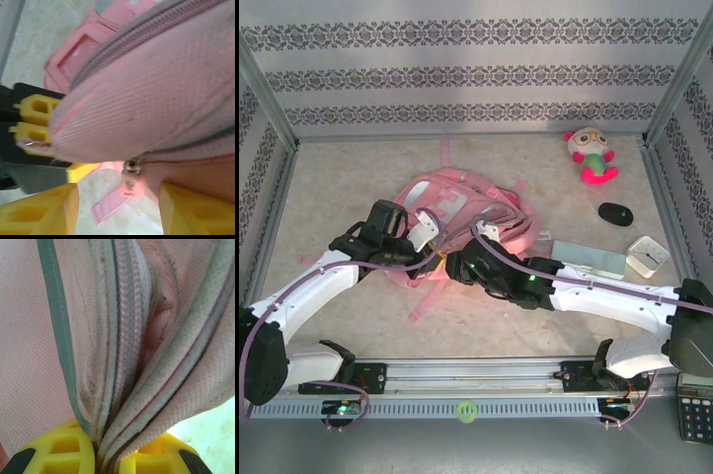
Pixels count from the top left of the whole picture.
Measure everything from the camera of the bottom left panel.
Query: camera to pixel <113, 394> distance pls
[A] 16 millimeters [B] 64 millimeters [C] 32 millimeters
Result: [B] 64 millimeters
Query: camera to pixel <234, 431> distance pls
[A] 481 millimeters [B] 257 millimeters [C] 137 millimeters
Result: [B] 257 millimeters
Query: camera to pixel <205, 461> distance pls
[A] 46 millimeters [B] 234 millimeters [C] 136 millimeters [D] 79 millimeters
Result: [B] 234 millimeters
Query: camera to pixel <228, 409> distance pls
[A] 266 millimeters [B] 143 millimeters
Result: [A] 266 millimeters
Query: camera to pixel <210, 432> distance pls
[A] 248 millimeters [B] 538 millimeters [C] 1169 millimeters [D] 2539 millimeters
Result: [A] 248 millimeters
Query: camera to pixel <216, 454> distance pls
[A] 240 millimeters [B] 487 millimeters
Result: [A] 240 millimeters
